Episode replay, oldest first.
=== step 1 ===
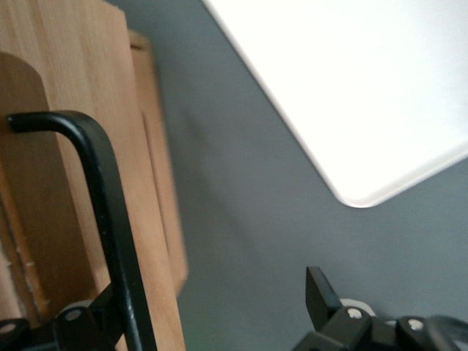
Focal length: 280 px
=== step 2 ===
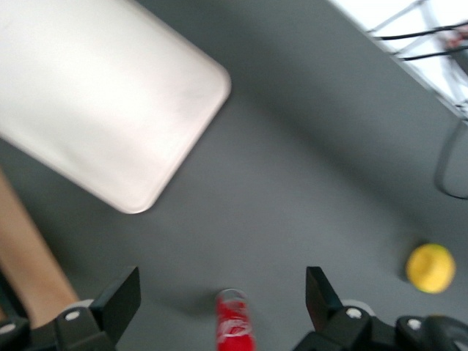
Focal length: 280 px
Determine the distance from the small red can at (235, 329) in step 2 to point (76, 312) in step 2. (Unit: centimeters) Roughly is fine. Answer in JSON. {"estimate_cm": 35}
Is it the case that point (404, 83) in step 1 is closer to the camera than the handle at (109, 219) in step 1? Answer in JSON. {"estimate": false}
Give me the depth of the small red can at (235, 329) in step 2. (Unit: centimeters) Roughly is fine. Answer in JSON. {"estimate_cm": 40}
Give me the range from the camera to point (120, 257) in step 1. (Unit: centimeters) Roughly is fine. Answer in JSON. {"estimate_cm": 11}
